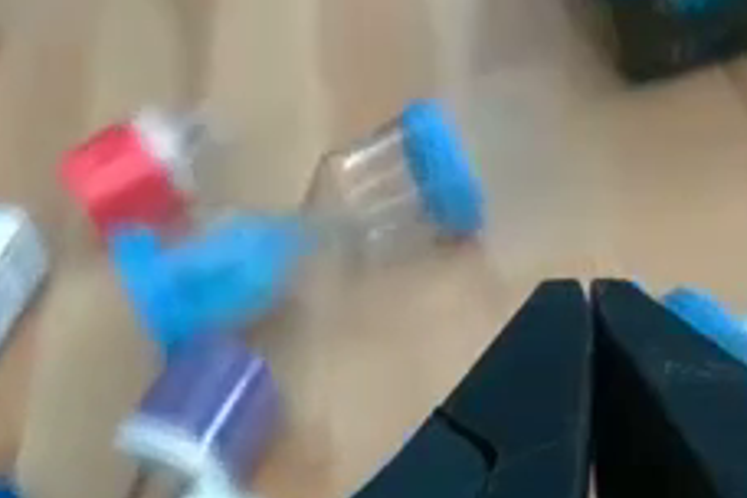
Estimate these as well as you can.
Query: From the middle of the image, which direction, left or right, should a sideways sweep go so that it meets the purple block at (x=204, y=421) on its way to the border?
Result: left
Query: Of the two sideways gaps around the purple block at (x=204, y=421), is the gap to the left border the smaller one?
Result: yes
